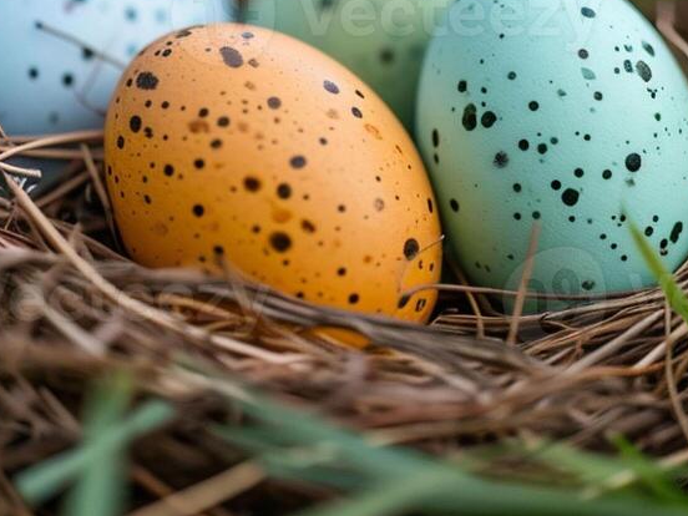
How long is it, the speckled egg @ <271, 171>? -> 4.5 centimetres.
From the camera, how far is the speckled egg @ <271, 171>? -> 21.9 centimetres.
